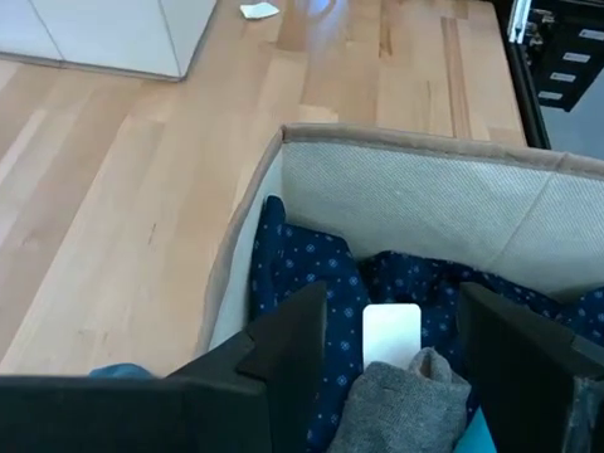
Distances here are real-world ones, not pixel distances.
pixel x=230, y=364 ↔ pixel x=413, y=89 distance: 538 mm
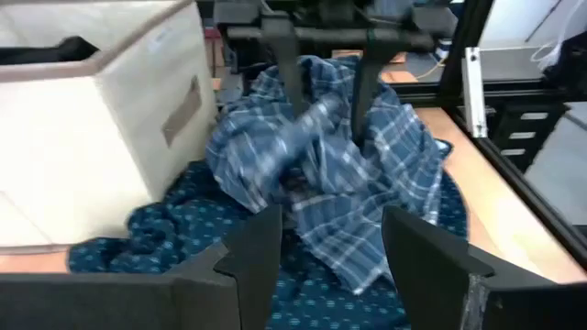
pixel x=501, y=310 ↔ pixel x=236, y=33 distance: 224 mm
